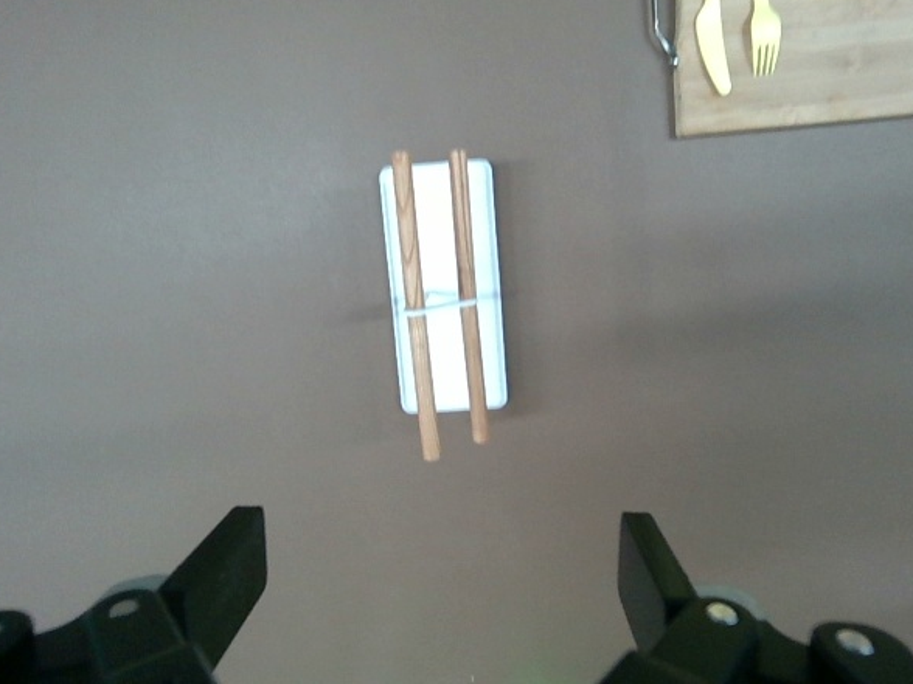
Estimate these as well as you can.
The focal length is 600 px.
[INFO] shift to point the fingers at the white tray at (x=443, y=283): 27 millimetres left, 60 millimetres up.
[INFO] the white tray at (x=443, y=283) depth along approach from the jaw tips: 417 millimetres.
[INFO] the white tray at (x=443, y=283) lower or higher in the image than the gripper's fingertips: Higher.
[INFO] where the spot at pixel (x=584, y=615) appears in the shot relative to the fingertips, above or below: Below.
